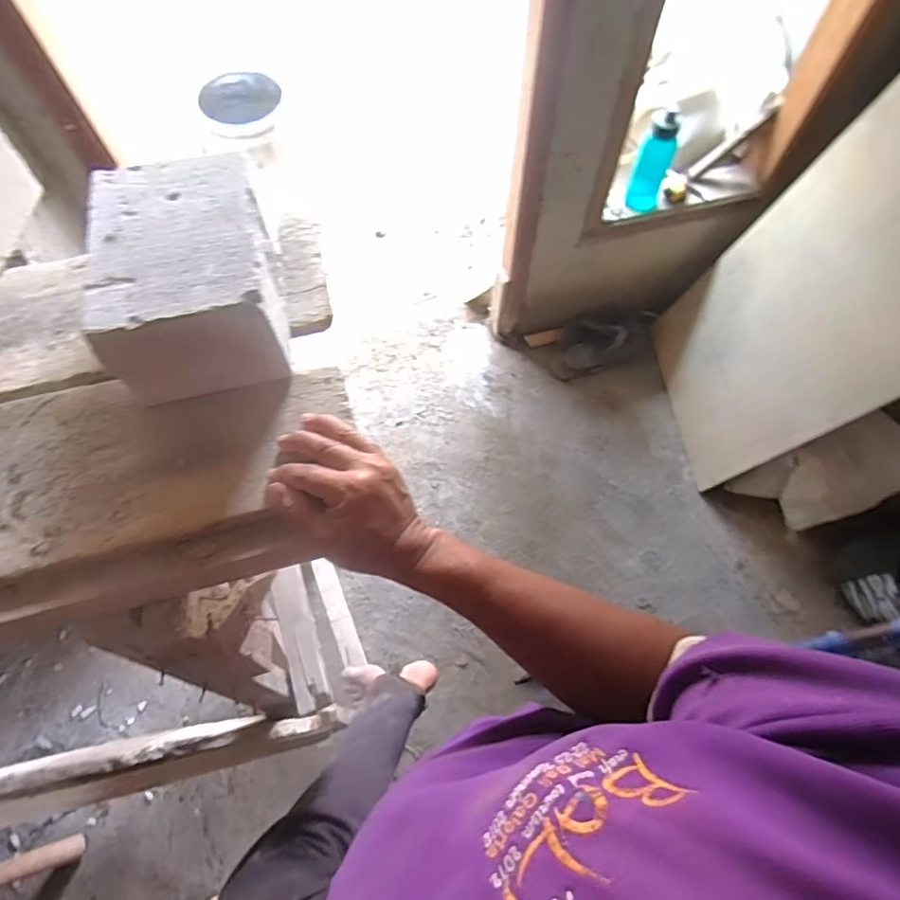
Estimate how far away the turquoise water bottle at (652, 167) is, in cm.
136.7
